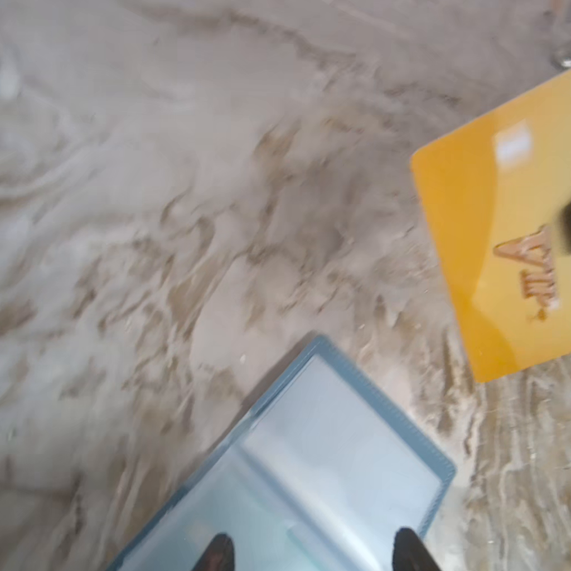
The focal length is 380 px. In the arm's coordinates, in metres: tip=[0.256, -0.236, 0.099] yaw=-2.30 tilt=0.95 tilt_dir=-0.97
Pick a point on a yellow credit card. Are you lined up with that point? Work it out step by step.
Yellow credit card: at (520, 234)
Going straight down, the gripper lands at: (255, 541)
Offset right in the image ≈ 0.055 m
Offset up in the image ≈ 0.080 m
Image right, in the arm's axes = (cos(yaw), sin(yaw)) = (cos(-2.30), sin(-2.30)) = (-0.666, -0.746)
Image up, in the arm's axes = (-sin(yaw), cos(yaw)) = (0.746, -0.666)
Move = offset right × image right + offset up × image up = 0.055 × (-0.666, -0.746) + 0.080 × (0.746, -0.666) = (0.023, -0.094) m
New position = tip + move = (0.256, -0.236) + (0.023, -0.094) = (0.279, -0.330) m
Distance to move = √(0.023² + (-0.094)²) = 0.097 m
Lined up (within 0.02 m)? 0.097 ≥ 0.02, so no
